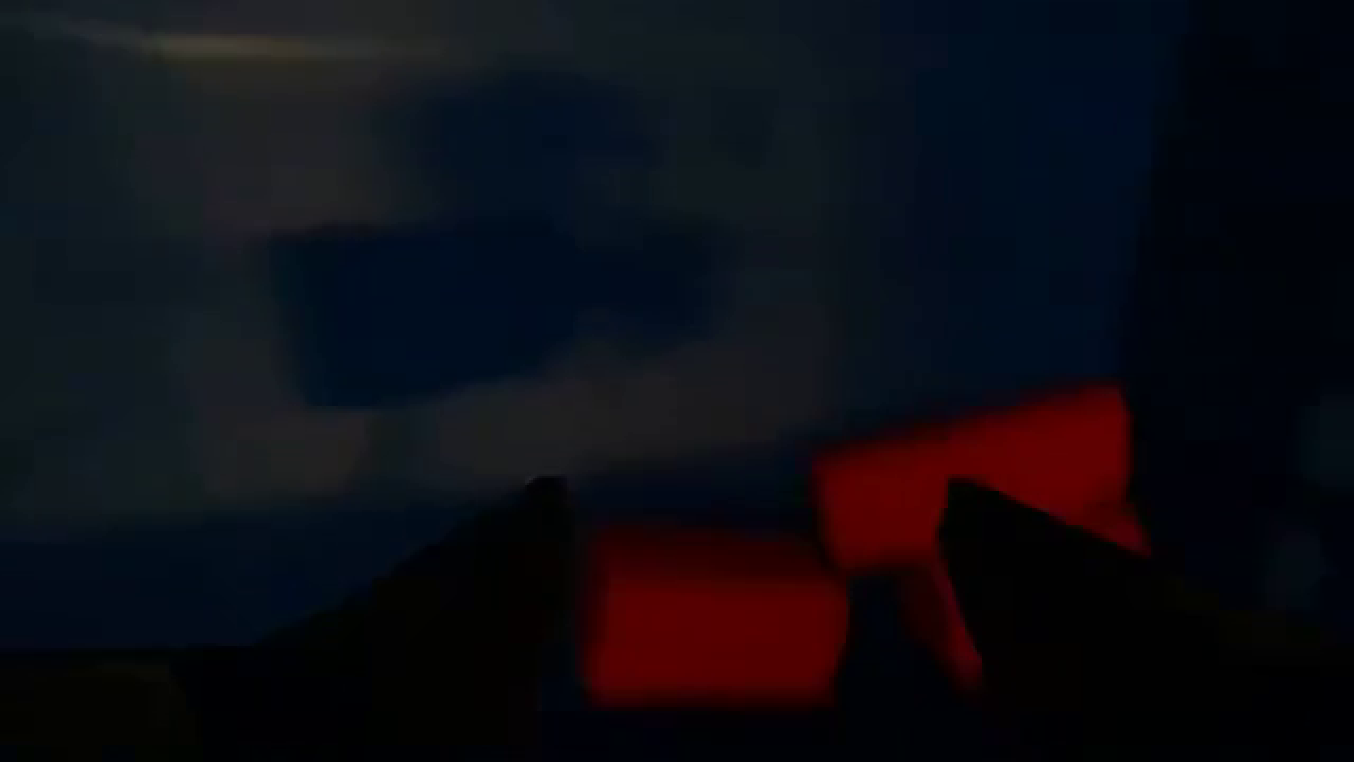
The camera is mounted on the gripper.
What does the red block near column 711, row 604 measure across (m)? 0.044
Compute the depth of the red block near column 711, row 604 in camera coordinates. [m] 0.164
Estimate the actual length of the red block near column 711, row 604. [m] 0.066
